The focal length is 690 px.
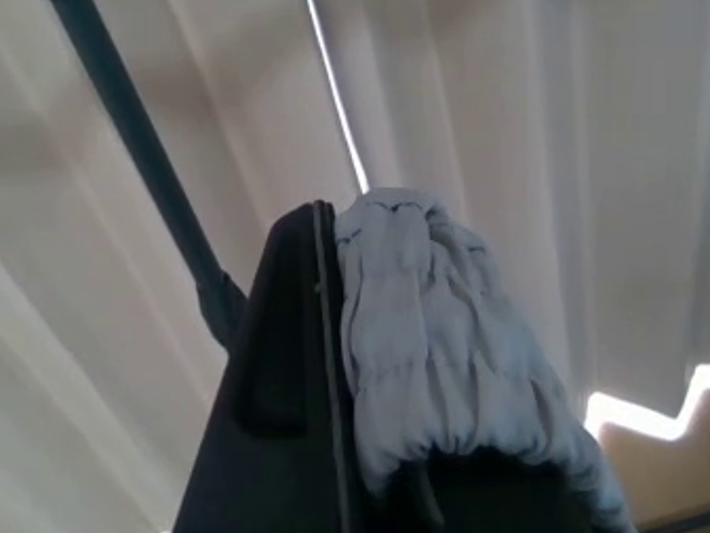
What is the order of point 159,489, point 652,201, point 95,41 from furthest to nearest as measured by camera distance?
point 159,489, point 652,201, point 95,41

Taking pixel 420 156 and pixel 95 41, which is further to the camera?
pixel 420 156

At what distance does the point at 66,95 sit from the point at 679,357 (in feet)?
2.95

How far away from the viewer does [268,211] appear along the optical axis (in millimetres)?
780

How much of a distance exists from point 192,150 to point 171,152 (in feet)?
0.08

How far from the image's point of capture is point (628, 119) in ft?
2.57

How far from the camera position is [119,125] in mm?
354

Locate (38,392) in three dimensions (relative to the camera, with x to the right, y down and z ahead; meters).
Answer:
(-0.416, 0.165, 0.876)

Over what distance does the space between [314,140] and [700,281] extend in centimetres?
57.4

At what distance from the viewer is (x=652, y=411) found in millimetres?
1163

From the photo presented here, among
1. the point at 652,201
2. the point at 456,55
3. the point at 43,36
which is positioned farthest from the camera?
the point at 652,201

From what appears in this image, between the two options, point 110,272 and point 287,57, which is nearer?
point 287,57

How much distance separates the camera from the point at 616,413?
1.18 meters

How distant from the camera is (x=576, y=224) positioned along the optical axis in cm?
86.6

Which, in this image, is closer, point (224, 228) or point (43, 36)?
point (43, 36)

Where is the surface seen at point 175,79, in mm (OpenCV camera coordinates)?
(-172, -179, 641)

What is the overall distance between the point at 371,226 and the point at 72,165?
25.22 inches

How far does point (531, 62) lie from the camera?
0.69 m

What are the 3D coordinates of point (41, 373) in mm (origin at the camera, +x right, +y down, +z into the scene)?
(-402, 136, 852)

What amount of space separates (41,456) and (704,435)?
1.01m

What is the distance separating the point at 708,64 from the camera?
28.76 inches

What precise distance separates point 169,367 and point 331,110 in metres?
0.41

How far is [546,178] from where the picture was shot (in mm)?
780
